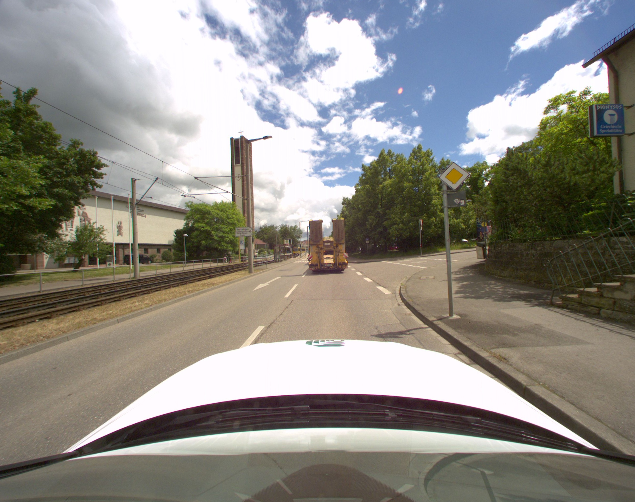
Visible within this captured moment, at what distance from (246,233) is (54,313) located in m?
11.0

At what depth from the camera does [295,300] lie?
7282 millimetres

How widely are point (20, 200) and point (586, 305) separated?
2212 centimetres

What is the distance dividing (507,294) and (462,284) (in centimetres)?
179

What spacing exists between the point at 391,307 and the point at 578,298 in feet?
11.9

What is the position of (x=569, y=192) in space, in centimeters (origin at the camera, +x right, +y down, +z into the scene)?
(654, -148, 627)

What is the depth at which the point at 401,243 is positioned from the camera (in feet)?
103

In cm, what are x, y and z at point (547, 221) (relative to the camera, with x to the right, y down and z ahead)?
(675, -84, 711)

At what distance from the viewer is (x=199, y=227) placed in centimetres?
3854

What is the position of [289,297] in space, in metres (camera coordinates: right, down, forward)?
(-1.07, 1.56, 7.79)

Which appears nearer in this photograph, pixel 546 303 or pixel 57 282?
pixel 546 303

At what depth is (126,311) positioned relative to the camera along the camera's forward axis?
247 inches

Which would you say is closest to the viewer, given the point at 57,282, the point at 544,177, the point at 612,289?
the point at 612,289

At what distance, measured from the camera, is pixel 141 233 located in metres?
57.7

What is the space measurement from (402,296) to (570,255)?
4.44 meters

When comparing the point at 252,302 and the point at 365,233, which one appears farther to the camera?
the point at 365,233

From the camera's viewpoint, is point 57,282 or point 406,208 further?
point 406,208

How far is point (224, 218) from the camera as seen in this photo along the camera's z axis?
41112mm

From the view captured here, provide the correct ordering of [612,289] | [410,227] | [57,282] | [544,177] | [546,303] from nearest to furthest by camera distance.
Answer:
1. [612,289]
2. [546,303]
3. [544,177]
4. [57,282]
5. [410,227]

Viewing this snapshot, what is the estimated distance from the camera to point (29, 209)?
14111 millimetres

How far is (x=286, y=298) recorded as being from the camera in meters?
7.65

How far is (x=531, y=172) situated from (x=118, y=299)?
14212mm

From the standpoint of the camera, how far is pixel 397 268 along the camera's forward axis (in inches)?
607
